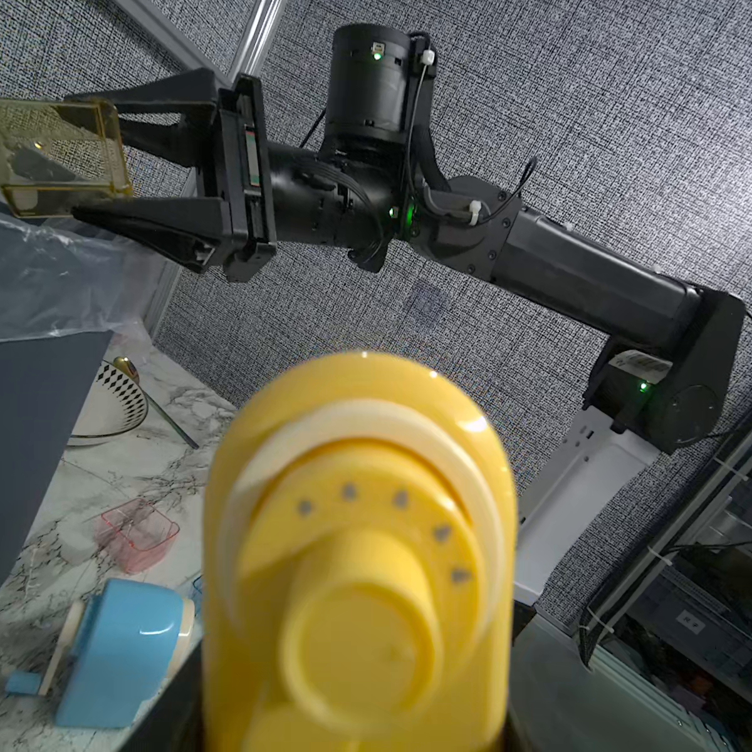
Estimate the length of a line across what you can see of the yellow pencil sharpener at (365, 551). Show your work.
True size: about 4.7 cm
Opposite edges: (203, 550), (512, 553)
Apparent size = sqrt((512 - 203)^2 + (553 - 550)^2) = 309 px
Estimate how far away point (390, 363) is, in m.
0.068
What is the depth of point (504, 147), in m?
0.659
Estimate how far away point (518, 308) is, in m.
0.686
